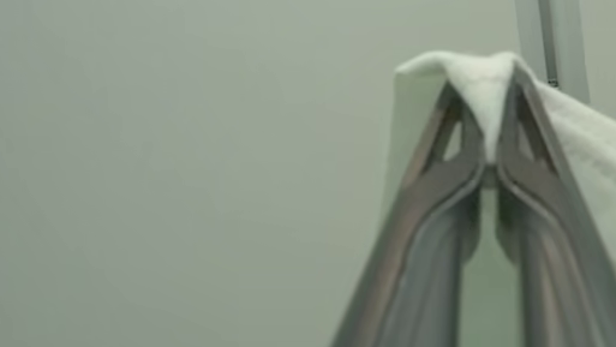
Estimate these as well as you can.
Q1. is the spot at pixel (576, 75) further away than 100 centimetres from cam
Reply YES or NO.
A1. NO

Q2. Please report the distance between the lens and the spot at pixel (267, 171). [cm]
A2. Approx. 73.6 centimetres

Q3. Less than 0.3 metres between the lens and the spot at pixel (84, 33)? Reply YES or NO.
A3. NO

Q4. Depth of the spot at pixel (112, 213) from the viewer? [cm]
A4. Approx. 75.7 centimetres

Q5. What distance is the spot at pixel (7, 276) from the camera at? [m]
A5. Approx. 0.776 metres

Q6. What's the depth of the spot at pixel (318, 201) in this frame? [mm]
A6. Approx. 734 millimetres

